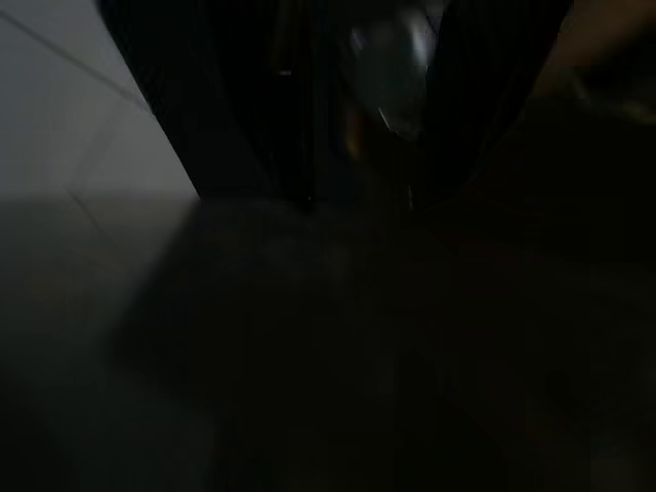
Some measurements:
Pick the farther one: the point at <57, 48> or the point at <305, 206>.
That's the point at <57, 48>.
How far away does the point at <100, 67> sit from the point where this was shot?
The depth is 653 mm.
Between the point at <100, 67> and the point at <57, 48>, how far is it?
I'd say 62 mm.
